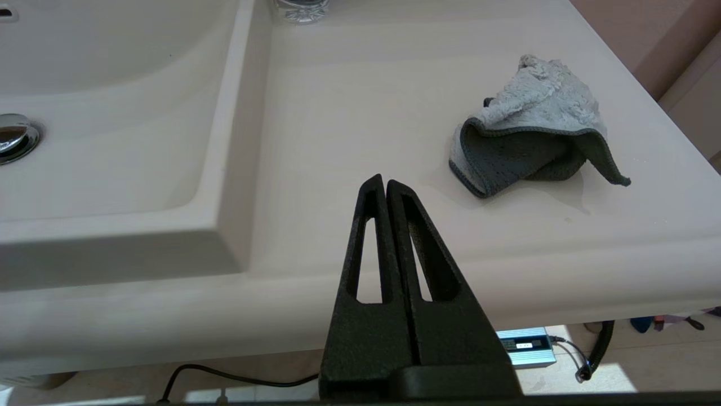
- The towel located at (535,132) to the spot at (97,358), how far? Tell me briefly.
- The distance from the towel located at (535,132) to the spot at (97,358) is 341 mm.
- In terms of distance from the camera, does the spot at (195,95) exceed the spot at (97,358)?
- yes
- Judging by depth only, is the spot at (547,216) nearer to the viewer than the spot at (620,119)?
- yes
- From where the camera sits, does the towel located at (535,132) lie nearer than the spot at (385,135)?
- yes
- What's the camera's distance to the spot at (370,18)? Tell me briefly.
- Relative to the camera, the spot at (370,18) sits at a depth of 407 mm.
